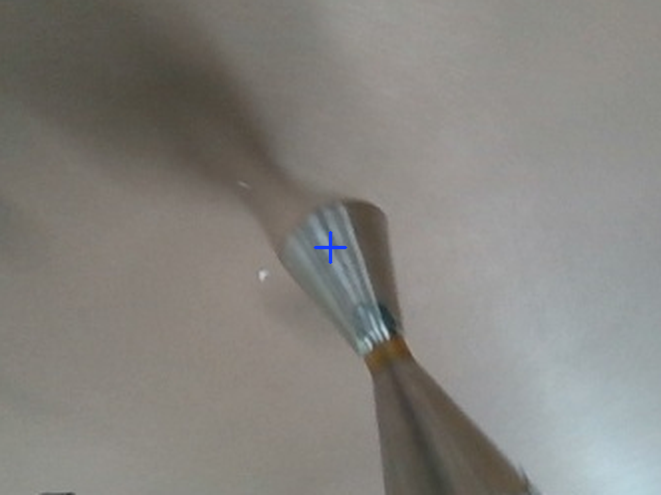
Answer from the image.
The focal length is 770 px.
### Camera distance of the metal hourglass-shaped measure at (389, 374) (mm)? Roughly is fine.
Looks like 230 mm.

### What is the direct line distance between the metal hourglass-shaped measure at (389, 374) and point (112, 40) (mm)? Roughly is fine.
Close to 120 mm.

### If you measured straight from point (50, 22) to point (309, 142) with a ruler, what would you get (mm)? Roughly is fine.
They're about 83 mm apart.

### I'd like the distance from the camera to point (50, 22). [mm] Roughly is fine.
175 mm from the camera.

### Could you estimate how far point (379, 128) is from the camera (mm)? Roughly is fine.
Close to 239 mm.

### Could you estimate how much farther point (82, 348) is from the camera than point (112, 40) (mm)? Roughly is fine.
It's 89 mm deeper.

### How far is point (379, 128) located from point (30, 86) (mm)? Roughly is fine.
I'd say 101 mm.

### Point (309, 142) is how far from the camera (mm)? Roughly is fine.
Somewhere near 233 mm.

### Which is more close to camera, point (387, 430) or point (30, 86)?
Pretty sure it's point (30, 86).

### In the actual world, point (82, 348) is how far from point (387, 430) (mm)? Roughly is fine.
approx 117 mm

